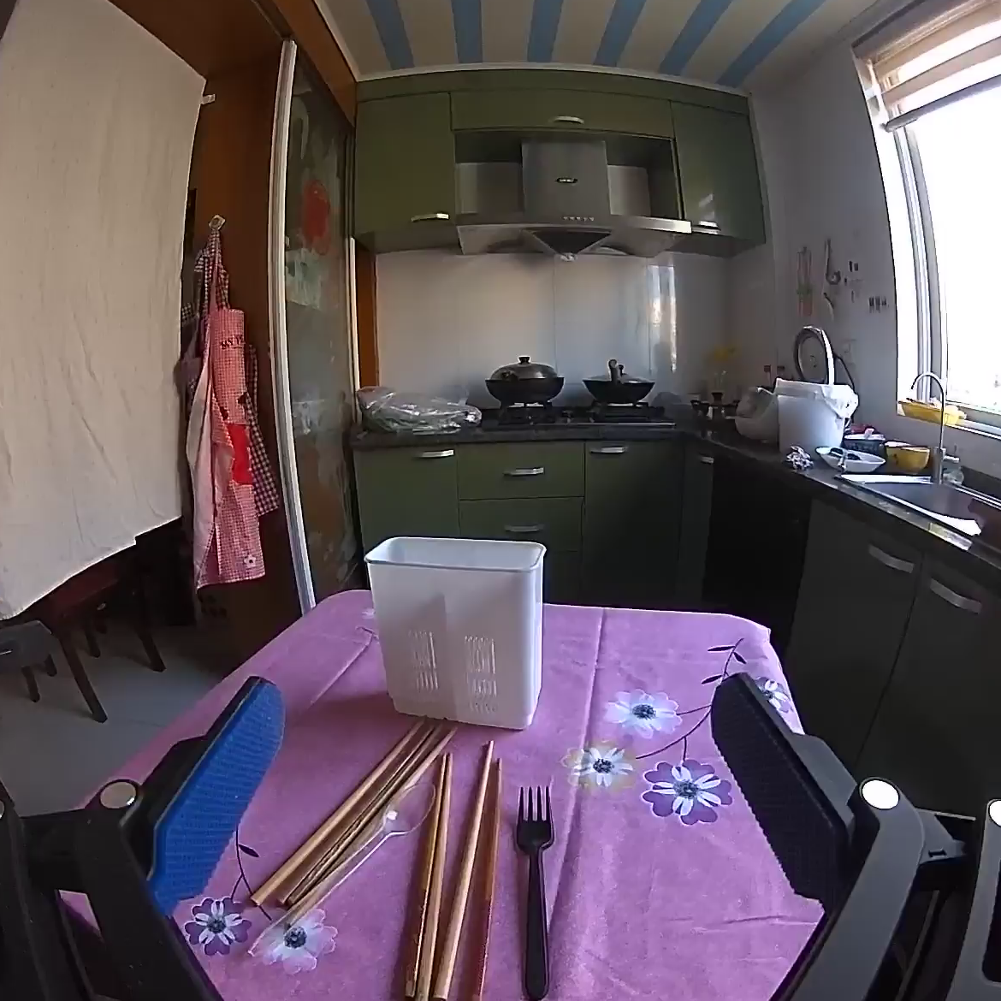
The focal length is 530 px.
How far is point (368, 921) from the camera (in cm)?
26.0
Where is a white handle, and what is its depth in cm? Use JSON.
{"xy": [939, 589], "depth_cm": 63.0}
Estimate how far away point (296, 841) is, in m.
0.323
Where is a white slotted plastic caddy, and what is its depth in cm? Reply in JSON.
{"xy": [459, 606], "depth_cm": 41.8}
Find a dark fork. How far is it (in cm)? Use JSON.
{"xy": [536, 802], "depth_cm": 36.2}
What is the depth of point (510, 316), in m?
2.298
